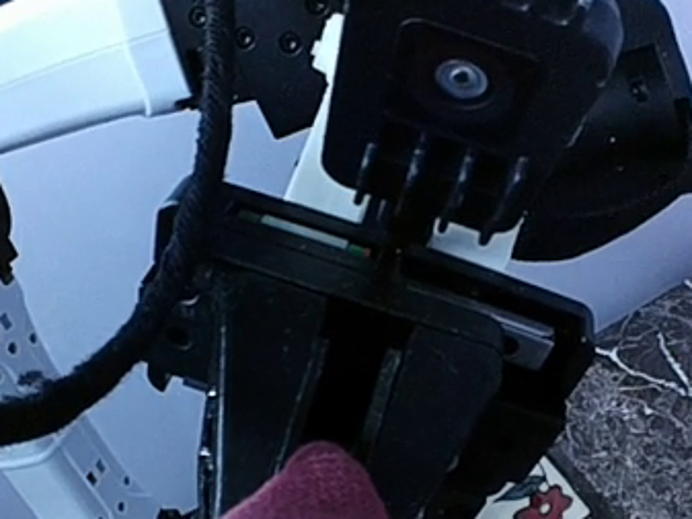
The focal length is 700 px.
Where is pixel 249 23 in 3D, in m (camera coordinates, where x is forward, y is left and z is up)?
(0.184, 0.026, 0.064)

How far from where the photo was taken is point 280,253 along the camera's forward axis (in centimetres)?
14.1

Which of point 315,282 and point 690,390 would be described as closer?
point 315,282

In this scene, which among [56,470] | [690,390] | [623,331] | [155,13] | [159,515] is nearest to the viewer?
[155,13]

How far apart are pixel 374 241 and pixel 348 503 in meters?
0.071

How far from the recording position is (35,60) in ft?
0.726

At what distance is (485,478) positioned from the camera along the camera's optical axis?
6.40 inches

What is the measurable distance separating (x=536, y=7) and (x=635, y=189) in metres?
0.122

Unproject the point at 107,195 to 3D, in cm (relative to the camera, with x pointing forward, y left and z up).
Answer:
(57.5, 20.2, 5.7)

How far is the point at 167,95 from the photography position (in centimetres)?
21.0

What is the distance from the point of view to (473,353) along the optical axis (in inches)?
5.24

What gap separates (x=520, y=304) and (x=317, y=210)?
0.050 metres

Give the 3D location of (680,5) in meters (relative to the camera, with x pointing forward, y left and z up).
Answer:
(0.608, -0.323, 0.256)

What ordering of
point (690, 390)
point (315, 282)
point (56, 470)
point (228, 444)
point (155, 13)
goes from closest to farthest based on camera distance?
point (228, 444), point (315, 282), point (155, 13), point (56, 470), point (690, 390)

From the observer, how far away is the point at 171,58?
0.664ft

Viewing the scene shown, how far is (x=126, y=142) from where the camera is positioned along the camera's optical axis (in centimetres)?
56.4

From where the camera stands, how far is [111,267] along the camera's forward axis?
592 mm

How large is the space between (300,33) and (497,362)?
10.2 cm

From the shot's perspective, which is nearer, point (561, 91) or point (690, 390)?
point (561, 91)

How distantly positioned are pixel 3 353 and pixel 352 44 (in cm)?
31.1

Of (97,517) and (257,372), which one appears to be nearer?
(257,372)

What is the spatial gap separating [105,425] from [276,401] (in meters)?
0.568

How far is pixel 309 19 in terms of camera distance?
179mm
